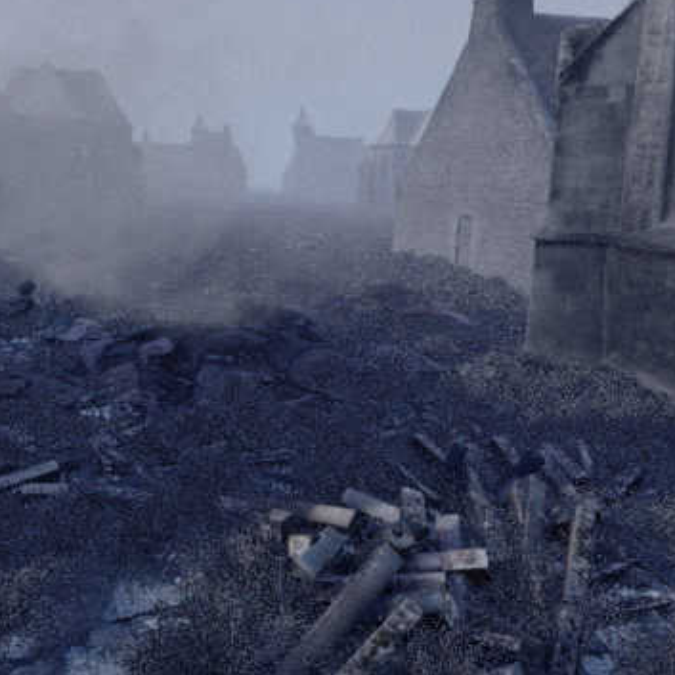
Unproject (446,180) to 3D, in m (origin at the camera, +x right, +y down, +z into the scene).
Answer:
(4.14, -6.22, 24.01)

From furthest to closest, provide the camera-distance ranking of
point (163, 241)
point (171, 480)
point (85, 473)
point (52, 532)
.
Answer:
1. point (163, 241)
2. point (85, 473)
3. point (171, 480)
4. point (52, 532)

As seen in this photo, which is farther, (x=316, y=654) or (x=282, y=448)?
(x=282, y=448)

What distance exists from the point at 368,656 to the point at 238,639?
0.90m

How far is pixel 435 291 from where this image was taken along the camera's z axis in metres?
16.5

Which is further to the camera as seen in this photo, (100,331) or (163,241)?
(163,241)

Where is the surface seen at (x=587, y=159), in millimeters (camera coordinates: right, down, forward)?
(3873, -2844, 9878)

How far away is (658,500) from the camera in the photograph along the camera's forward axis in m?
6.20

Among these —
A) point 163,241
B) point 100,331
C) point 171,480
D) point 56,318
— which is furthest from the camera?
point 163,241

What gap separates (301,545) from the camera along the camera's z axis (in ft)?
15.4

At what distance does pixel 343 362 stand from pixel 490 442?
308 centimetres

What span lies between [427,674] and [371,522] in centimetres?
163

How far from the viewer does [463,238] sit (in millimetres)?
23196

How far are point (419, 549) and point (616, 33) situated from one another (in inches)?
330

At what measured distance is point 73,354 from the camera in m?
9.68

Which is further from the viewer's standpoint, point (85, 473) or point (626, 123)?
point (626, 123)

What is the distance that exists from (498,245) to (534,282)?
10126 mm

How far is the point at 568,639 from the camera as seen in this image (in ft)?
14.6

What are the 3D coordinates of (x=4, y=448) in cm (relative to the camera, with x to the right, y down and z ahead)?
(-350, 115, 620)

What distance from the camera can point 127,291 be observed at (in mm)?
15466

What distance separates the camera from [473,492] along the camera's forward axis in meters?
5.72

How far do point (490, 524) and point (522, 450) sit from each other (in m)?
1.93

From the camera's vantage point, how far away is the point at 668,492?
266 inches
